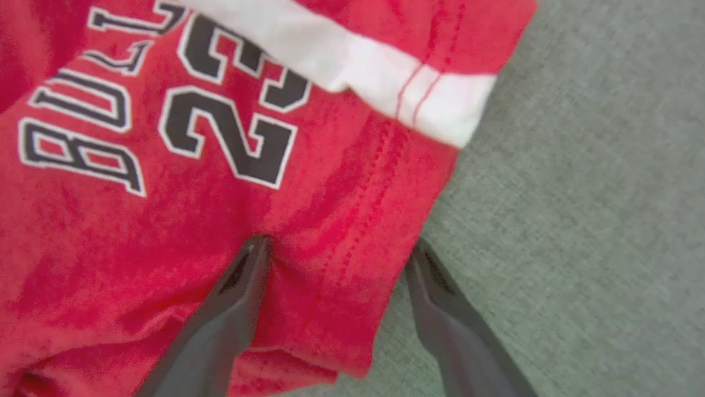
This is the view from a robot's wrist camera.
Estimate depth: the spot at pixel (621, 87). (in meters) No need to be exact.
0.10
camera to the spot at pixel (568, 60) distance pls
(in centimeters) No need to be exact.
9
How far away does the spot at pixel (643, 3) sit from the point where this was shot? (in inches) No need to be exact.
4
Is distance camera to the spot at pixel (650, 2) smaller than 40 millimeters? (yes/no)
No.
